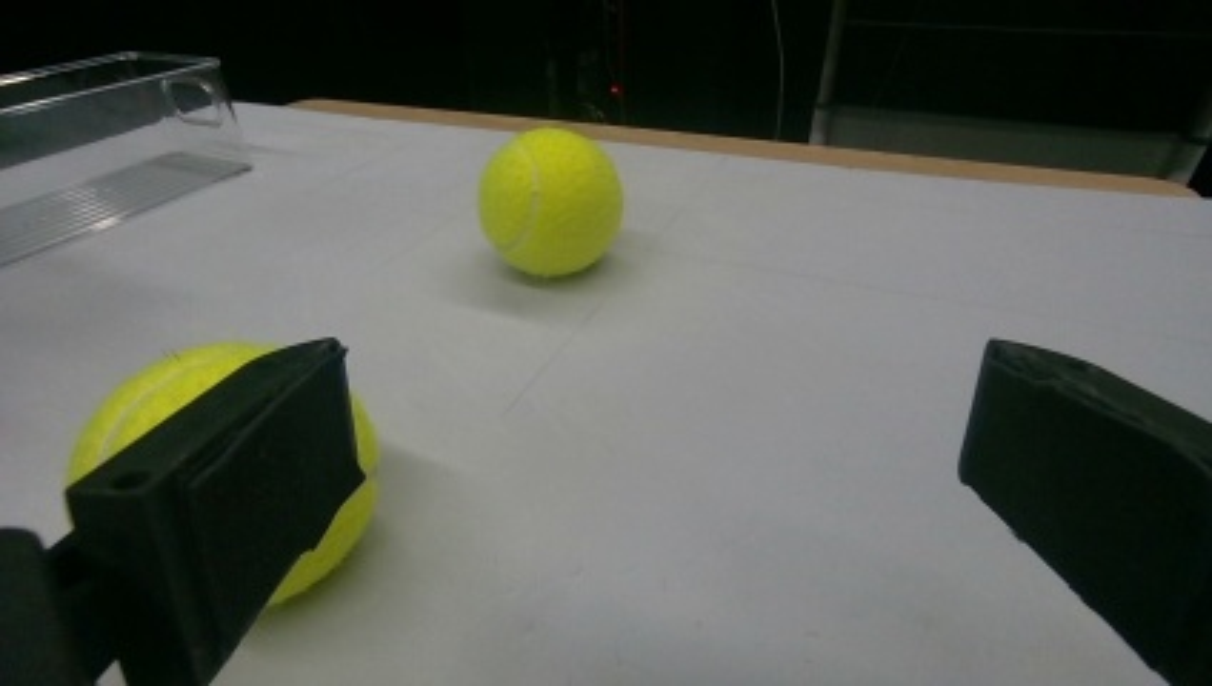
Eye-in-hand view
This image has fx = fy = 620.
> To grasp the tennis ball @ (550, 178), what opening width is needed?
Around 2.4 inches
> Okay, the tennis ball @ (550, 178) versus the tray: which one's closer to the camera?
The tennis ball
